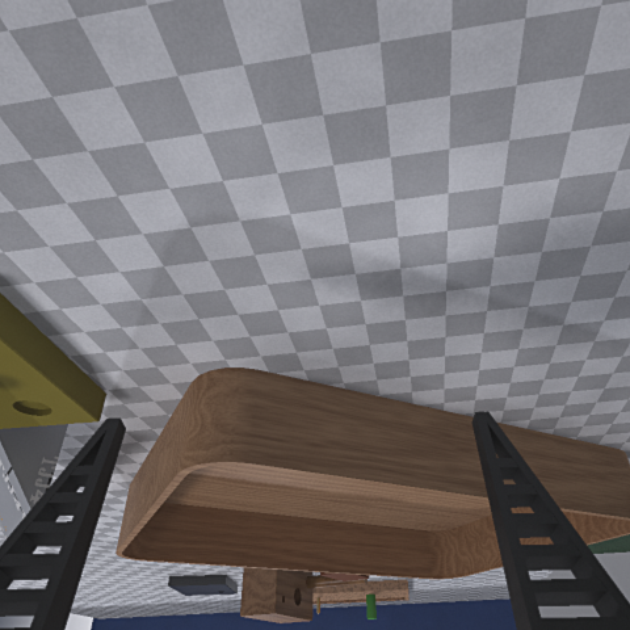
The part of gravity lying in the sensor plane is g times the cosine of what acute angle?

Approx. 35°.

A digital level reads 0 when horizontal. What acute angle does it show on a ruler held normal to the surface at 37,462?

Approx. 0°.

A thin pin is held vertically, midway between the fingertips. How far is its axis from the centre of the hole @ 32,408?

Approx. 141 mm.

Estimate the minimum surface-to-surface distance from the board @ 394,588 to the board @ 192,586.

Approx. 67 mm.

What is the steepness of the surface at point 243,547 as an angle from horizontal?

Approx. 90°.

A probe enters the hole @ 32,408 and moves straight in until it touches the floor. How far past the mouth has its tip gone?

Approx. 3 mm.

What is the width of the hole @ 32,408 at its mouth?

Approx. 15 mm.

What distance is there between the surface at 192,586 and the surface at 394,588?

Approx. 254 mm.

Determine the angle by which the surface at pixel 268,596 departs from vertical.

Approx. 0°.

